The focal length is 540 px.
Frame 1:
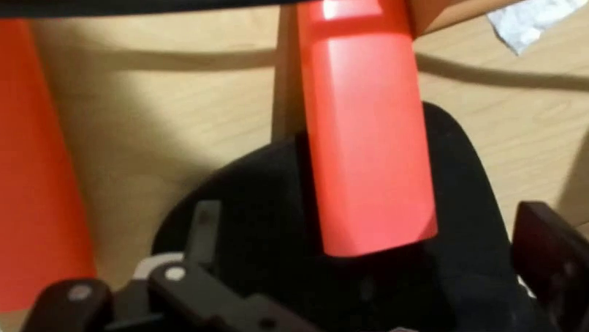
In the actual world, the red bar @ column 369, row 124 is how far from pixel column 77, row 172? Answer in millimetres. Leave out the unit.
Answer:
109
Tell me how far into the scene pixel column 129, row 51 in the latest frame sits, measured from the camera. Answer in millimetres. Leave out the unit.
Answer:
185
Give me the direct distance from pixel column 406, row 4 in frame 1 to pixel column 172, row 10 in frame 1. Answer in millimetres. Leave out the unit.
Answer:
83
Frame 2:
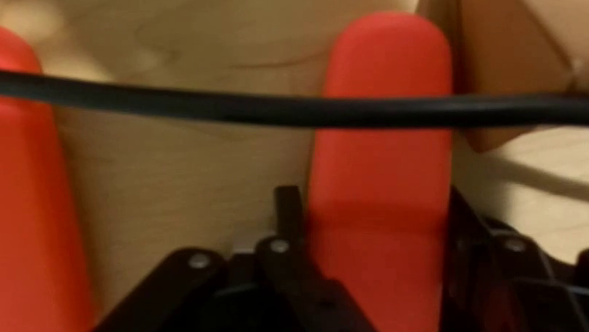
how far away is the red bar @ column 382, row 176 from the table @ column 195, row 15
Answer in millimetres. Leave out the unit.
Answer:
70
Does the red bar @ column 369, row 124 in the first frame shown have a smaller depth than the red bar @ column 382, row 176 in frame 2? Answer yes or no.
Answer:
No
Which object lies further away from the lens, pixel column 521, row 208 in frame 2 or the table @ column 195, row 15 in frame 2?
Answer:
pixel column 521, row 208 in frame 2
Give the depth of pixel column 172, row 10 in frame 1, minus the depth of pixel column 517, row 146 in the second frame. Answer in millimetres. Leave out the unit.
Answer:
-46
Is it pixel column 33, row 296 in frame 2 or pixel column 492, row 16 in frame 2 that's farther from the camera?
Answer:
pixel column 33, row 296 in frame 2
